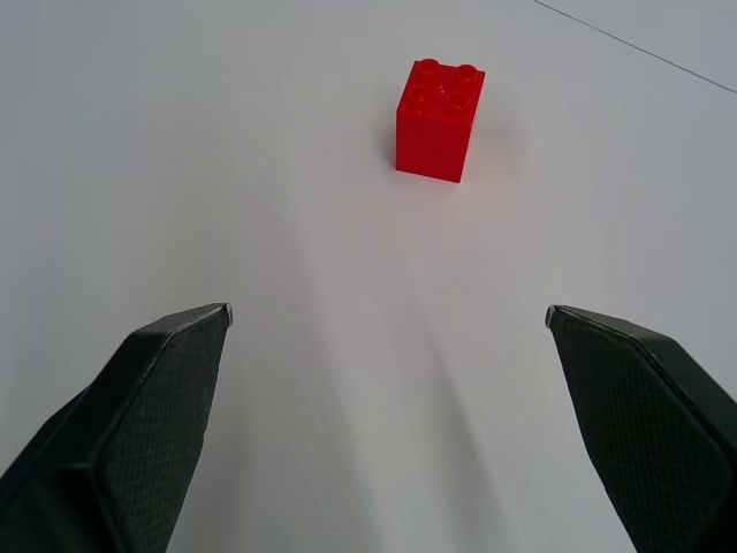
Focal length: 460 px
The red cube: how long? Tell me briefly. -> around 0.048 meters
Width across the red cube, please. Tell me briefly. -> Roughly 0.031 meters.
